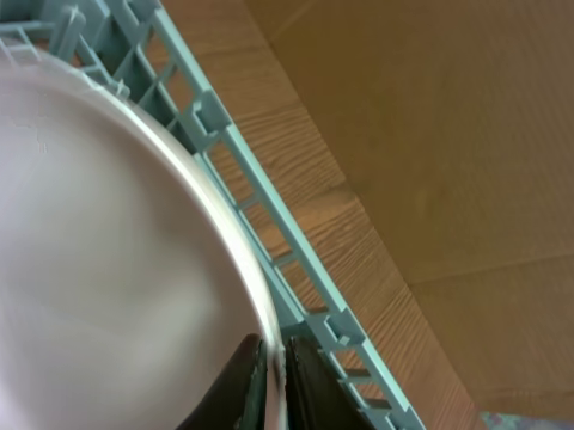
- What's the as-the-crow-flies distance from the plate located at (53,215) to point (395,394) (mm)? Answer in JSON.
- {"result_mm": 259}
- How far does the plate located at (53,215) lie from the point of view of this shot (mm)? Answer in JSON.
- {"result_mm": 140}
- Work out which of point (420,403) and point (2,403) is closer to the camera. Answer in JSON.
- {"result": "point (2,403)"}
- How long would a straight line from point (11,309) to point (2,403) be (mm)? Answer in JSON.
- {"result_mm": 39}
